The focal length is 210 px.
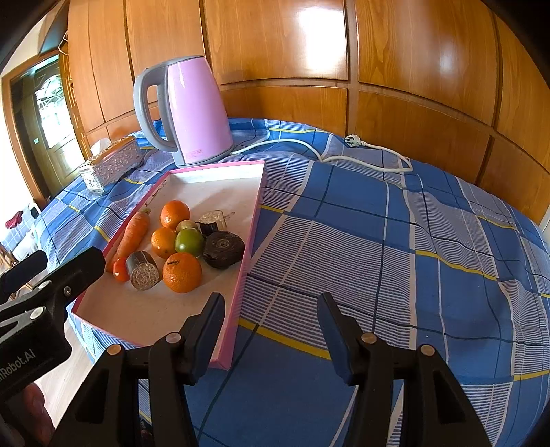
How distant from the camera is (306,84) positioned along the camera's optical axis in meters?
0.39

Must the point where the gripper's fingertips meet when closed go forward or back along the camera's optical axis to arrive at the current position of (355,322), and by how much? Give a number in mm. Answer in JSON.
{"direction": "back", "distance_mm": 43}

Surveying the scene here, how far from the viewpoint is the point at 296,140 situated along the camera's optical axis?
0.44m

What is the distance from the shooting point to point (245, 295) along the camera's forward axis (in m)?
0.19

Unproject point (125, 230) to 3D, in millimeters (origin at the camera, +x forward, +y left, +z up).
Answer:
(241, 199, 14)

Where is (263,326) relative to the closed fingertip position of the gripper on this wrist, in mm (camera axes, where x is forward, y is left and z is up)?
(38, 6, -36)

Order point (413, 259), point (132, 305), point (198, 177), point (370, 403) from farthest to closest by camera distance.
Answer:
point (198, 177)
point (413, 259)
point (132, 305)
point (370, 403)

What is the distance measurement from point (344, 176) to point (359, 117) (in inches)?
8.62

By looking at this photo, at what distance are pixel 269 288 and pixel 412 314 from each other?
0.467 ft

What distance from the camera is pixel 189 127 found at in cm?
34.1

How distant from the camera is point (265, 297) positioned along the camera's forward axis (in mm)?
187

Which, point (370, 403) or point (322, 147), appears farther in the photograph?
point (322, 147)

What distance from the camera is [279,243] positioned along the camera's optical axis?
0.23 m

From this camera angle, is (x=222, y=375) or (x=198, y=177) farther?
(x=198, y=177)

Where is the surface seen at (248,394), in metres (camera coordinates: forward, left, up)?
(0.127, 0.016, -0.115)

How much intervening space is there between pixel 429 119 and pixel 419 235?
32.0 cm

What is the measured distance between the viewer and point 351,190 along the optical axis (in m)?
0.30

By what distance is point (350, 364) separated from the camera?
65 millimetres

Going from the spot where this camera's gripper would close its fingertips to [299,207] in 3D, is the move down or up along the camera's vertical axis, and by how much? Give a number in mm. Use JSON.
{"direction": "up", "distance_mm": 80}

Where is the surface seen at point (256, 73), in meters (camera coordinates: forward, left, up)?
(0.408, 0.033, 0.416)

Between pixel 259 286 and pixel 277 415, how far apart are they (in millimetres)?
117

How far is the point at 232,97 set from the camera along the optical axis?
479mm

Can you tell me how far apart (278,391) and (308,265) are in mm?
124

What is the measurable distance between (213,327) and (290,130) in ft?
1.63

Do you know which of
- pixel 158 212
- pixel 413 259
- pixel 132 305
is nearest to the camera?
pixel 132 305

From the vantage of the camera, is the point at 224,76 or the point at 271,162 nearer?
the point at 271,162

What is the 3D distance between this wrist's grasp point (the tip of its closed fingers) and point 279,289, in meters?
0.06
